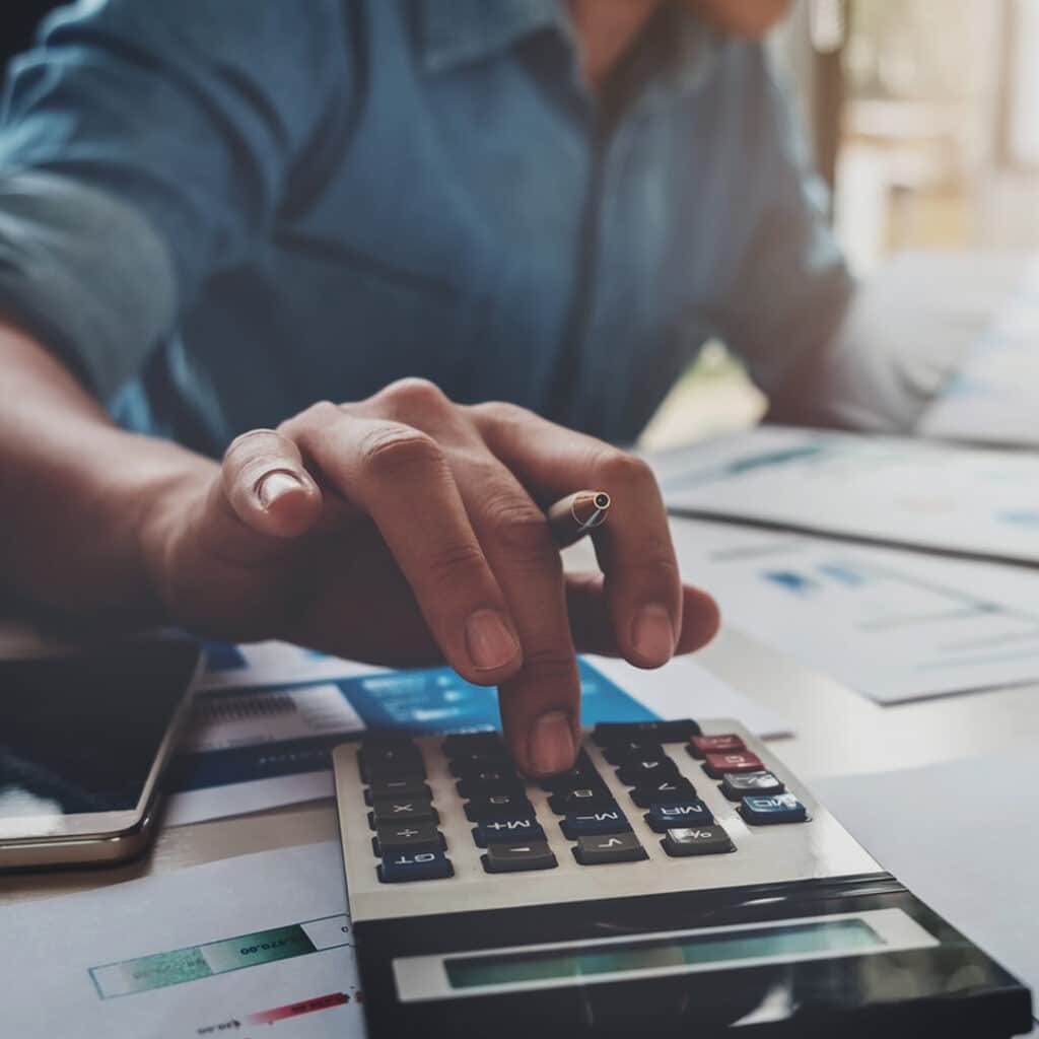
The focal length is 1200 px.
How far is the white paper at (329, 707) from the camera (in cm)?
42.9
